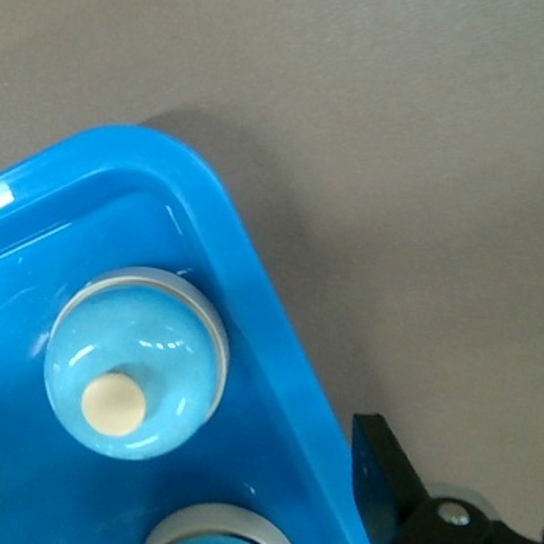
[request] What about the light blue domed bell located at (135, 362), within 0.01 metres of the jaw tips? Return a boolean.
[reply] False
